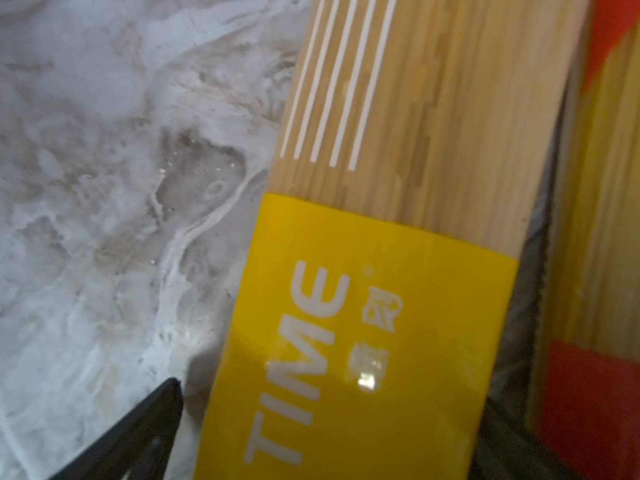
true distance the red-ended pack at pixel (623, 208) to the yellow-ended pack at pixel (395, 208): 6 centimetres
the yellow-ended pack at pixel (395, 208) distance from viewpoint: 7 centimetres
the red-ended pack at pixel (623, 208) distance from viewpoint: 7 centimetres
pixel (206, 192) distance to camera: 10 centimetres
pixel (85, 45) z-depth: 10 centimetres
